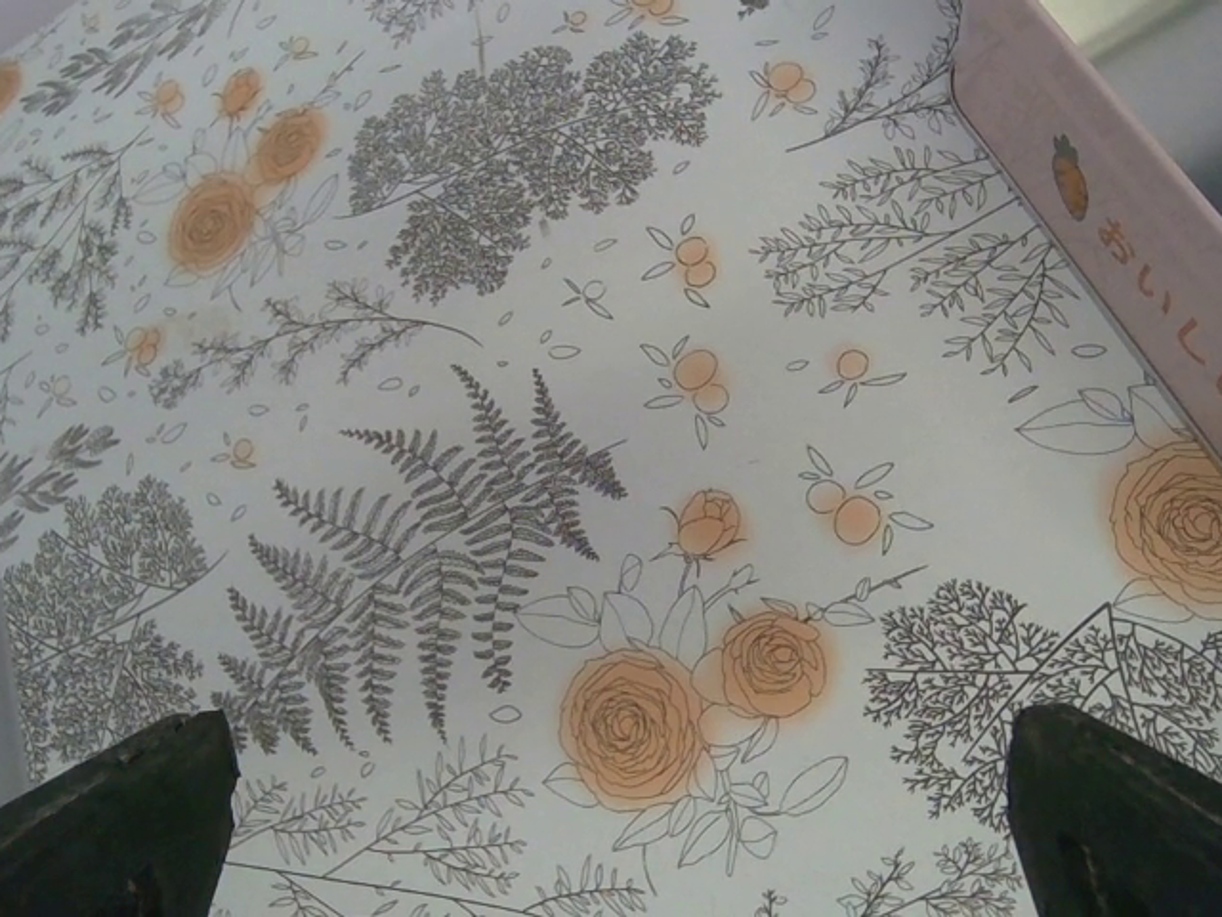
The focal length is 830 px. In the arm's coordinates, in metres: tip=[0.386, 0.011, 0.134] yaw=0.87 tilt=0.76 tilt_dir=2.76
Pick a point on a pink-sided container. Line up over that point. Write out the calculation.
Pink-sided container: at (1201, 363)
Spot straight below the gripper: (760, 717)
Gap right in the image ≈ 0.102 m
Gap up in the image ≈ 0.073 m
Image right, in the arm's axes = (cos(yaw), sin(yaw)) = (cos(0.87), sin(0.87)) = (0.645, 0.764)
Image up, in the arm's axes = (-sin(yaw), cos(yaw)) = (-0.764, 0.645)
Move = gap right × image right + gap up × image up = 0.102 × (0.645, 0.764) + 0.073 × (-0.764, 0.645) = (0.010, 0.125) m
Goal = tip + move = (0.386, 0.011) + (0.010, 0.125) = (0.396, 0.136) m
Length of the move = √(0.010² + 0.125²) = 0.125 m
Lined up before the move (within 0.02 m)? 0.125 ≥ 0.02, so no
